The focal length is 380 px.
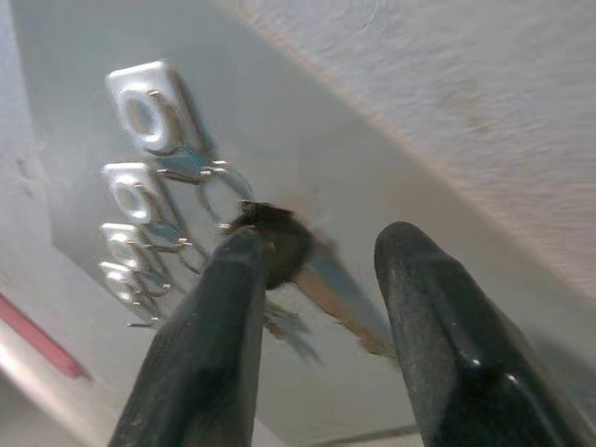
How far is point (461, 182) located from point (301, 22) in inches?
2.41

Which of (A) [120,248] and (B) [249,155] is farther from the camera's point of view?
(A) [120,248]

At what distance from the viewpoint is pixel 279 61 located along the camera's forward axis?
107mm

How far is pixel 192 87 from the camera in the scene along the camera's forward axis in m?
0.12

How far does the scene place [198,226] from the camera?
17.5 centimetres

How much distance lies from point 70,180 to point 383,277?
0.20 m

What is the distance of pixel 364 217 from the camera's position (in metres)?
0.12

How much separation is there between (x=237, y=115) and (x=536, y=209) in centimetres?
9.2

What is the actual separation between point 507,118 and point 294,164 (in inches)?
2.41

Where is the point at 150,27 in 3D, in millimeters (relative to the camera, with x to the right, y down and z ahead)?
(-48, -61, 120)

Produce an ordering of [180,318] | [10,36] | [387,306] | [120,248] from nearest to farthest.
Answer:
1. [180,318]
2. [387,306]
3. [10,36]
4. [120,248]

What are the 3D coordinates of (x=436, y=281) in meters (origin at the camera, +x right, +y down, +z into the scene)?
(0.025, 0.012, 0.069)

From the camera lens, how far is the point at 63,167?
8.27 inches

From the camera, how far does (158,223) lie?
7.60 inches

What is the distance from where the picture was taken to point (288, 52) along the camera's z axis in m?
0.10

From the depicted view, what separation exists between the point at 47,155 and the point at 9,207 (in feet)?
0.40

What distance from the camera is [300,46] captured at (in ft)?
0.34

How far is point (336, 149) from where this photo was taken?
0.11 meters

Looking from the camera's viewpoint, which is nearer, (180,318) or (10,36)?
(180,318)

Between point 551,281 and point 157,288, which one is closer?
point 551,281

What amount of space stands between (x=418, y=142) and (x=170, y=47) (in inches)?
3.28

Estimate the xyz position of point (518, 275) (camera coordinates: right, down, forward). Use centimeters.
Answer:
(6.4, 1.7, 11.0)

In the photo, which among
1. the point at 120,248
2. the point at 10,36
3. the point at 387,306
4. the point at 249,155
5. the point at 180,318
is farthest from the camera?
the point at 120,248
